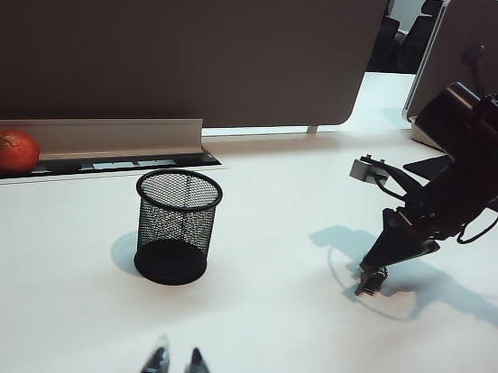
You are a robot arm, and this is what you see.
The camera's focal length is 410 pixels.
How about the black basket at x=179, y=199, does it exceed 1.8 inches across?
Yep.

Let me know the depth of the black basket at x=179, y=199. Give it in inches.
19 inches.

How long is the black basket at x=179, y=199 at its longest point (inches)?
5 inches.

